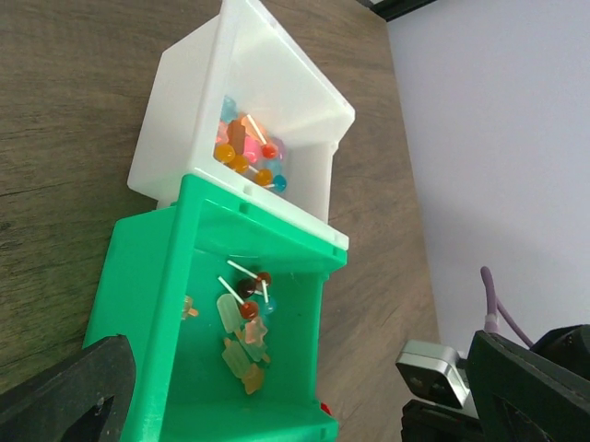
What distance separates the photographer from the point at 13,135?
172mm

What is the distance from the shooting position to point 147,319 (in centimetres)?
14.5

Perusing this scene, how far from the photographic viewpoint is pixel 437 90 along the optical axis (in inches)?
25.75

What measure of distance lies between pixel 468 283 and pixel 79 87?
2.243 ft

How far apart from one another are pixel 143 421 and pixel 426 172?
2.165 feet

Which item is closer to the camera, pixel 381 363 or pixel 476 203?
pixel 381 363

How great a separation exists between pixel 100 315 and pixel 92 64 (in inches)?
5.58

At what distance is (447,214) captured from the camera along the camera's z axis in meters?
0.682

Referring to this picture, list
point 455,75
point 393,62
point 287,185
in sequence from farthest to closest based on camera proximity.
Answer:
point 393,62 → point 455,75 → point 287,185

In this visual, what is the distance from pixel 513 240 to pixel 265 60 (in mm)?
573

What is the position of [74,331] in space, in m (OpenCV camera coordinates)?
(-0.116, 0.055, 0.184)

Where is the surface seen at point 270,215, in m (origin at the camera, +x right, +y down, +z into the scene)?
(-0.015, -0.005, 0.198)

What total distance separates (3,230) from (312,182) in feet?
0.716

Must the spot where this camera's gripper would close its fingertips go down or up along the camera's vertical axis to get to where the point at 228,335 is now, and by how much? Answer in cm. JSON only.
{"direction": "down", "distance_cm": 4.7}

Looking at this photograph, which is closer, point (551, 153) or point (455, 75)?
point (551, 153)

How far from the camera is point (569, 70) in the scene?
1.795ft

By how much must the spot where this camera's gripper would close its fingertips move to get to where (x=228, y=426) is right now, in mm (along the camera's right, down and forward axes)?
(-36, 67, 85)

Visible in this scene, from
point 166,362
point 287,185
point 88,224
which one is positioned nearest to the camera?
point 166,362

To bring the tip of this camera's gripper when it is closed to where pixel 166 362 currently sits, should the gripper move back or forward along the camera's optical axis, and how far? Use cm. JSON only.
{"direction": "forward", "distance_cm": 4.1}

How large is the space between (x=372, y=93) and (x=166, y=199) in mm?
417

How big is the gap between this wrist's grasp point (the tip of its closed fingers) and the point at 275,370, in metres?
0.197

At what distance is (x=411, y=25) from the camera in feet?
2.160

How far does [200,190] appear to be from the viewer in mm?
159

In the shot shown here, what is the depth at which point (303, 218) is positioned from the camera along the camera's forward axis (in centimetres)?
22.2

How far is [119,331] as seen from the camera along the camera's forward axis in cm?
16.2

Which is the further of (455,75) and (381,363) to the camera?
(455,75)

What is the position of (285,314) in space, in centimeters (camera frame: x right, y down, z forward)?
(-1.1, 7.2, 28.8)
